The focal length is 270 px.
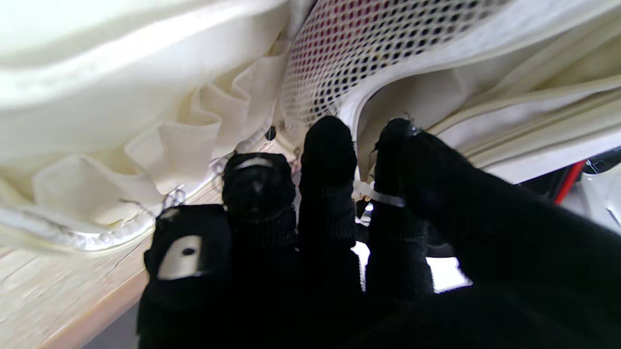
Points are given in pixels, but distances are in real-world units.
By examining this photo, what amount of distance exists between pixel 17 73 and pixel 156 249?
0.186ft

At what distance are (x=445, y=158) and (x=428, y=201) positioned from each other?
0.044 ft

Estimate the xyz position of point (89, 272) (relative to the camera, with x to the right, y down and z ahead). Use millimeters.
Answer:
(-199, 89, 235)

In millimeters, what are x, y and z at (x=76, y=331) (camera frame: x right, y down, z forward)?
(-297, 201, 330)

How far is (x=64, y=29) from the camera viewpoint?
0.214 feet

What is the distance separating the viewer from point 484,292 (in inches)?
1.89

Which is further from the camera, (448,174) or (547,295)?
(448,174)

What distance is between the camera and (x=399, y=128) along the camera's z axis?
3.69 inches

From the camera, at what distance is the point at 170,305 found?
2.50 inches

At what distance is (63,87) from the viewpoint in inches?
3.04

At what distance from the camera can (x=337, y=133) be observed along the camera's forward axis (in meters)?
0.097

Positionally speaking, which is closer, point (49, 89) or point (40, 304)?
point (49, 89)

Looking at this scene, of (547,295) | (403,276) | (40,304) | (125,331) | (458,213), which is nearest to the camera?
(547,295)

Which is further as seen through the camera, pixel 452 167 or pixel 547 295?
pixel 452 167

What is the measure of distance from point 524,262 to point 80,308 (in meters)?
0.423

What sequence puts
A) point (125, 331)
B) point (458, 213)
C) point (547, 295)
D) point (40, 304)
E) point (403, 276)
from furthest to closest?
point (125, 331), point (40, 304), point (403, 276), point (458, 213), point (547, 295)

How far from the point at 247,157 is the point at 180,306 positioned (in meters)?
0.043

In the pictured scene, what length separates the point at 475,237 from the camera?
6.1 centimetres

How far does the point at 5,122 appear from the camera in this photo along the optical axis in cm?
7.3

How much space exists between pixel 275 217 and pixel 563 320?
0.218ft

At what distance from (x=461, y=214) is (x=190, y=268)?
6.7 cm

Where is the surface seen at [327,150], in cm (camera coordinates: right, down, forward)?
(0.6, -0.8, 9.6)

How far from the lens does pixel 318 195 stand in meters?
0.104
